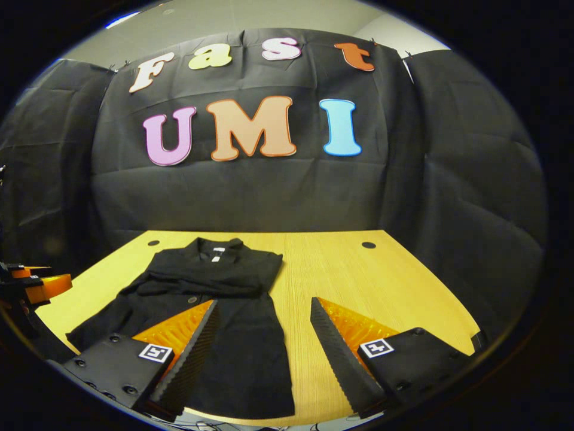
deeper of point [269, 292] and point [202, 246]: Point [202, 246]
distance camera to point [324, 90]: 711 mm
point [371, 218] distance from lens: 870 mm
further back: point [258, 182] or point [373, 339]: Point [258, 182]
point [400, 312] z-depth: 328 mm
